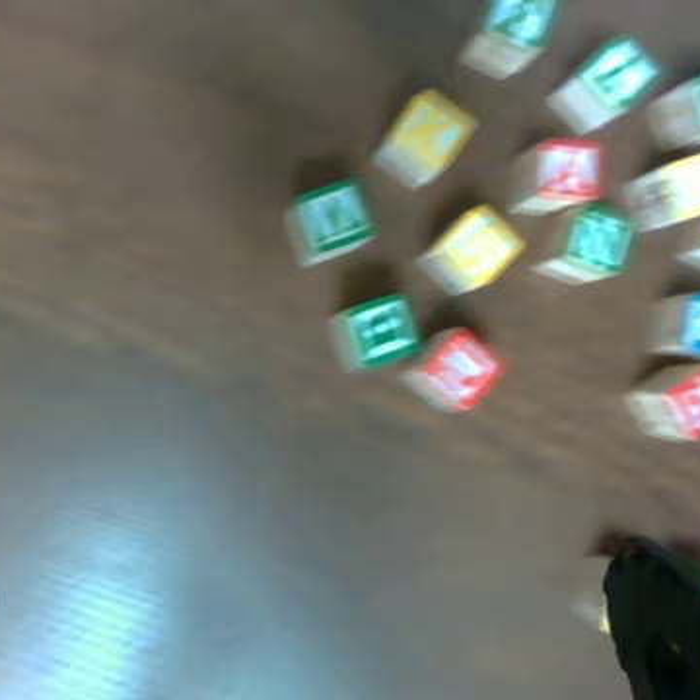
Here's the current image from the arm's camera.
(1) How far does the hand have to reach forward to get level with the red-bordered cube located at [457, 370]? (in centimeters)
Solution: 20 centimeters
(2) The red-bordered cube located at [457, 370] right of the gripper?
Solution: yep
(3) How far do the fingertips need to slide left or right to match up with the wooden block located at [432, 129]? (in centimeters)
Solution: right 7 centimeters
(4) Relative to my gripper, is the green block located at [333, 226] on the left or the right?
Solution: right
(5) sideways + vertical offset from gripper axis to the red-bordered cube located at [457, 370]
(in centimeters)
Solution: right 8 centimeters and down 7 centimeters
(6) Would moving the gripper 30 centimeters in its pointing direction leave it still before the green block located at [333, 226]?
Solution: nope
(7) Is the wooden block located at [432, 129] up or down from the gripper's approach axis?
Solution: up
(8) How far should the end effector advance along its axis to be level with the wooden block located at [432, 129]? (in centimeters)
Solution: 26 centimeters
